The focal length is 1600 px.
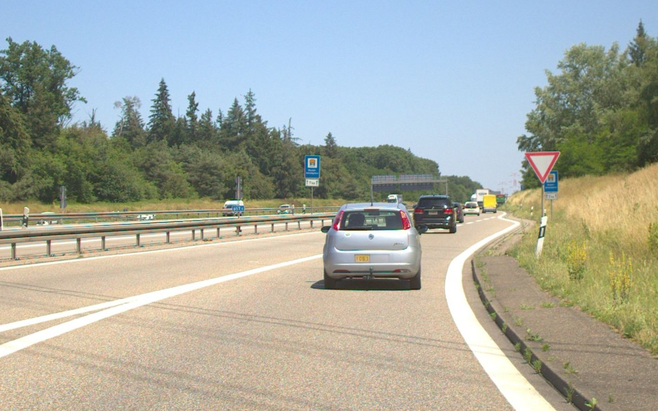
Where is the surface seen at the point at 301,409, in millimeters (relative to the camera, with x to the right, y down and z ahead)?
(-202, 1492, 11717)

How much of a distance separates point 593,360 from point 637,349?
0.86 metres

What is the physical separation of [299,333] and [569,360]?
444cm

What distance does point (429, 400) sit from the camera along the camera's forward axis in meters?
12.4

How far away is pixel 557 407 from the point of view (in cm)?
1214

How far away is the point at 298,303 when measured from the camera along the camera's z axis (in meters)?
23.4

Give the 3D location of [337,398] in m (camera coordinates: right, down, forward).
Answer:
(0.07, 1.49, 12.44)

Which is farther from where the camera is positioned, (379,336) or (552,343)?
(379,336)

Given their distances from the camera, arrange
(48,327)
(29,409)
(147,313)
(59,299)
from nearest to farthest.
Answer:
(29,409) → (48,327) → (147,313) → (59,299)

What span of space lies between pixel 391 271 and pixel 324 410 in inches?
552

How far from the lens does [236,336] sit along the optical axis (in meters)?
17.9

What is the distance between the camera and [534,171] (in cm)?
5273

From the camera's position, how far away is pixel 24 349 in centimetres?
1586

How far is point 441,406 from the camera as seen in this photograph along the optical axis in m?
12.1

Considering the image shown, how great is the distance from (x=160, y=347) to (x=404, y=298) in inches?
354

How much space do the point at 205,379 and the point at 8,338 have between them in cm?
440

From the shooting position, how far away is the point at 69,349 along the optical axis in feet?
52.9

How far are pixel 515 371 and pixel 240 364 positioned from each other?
2.53 meters

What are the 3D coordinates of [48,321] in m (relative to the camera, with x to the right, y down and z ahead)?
(-3.46, 1.42, 19.65)

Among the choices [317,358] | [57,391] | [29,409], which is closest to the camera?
[29,409]

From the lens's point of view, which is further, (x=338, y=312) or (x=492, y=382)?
(x=338, y=312)

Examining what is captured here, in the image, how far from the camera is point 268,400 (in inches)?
482
